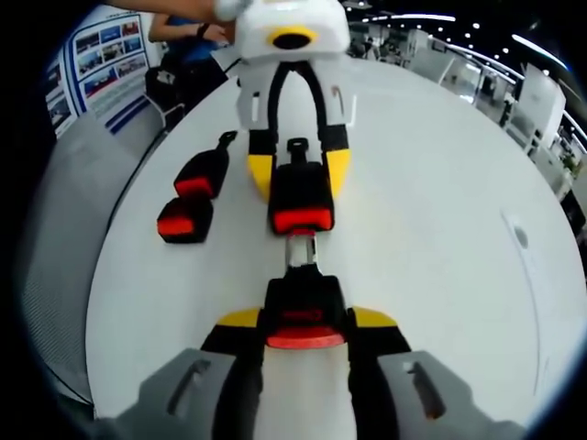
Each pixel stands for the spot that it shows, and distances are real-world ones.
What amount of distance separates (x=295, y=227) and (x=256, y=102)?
10.9 cm

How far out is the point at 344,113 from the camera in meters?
0.139

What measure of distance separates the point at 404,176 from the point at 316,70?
0.503 ft

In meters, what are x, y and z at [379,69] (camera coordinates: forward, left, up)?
(0.730, -0.423, 0.837)

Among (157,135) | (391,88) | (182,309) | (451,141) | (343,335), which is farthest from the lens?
(157,135)

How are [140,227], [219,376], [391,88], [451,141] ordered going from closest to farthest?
[219,376] < [140,227] < [451,141] < [391,88]

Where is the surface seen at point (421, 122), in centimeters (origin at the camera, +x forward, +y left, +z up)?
(30.3, -24.9, 21.1)

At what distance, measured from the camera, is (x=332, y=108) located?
0.448 feet

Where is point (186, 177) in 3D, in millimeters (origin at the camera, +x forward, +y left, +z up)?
(174, 120, 49)

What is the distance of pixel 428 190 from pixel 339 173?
0.118 m

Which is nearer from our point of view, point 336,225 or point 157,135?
point 336,225

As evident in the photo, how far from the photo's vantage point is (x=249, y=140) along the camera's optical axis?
148 millimetres

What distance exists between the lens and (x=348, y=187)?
193mm

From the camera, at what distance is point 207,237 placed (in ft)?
0.547

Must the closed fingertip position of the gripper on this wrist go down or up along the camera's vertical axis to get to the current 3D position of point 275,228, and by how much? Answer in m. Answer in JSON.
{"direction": "up", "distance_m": 0.058}

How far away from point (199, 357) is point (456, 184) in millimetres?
302

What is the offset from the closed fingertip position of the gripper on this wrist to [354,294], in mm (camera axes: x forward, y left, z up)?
(6, -35, 10)

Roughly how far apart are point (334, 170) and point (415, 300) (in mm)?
127

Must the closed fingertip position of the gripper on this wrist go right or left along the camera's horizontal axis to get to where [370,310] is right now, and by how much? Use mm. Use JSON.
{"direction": "right", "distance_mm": 34}

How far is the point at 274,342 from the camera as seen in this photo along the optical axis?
3.54 inches

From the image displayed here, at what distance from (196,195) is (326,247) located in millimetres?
136

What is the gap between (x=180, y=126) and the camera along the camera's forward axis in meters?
0.353

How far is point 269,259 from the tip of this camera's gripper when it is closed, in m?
0.051

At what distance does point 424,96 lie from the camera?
0.448 m

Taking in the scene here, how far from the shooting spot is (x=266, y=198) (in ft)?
0.578

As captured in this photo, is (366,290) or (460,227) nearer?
(366,290)

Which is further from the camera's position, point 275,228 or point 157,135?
point 157,135
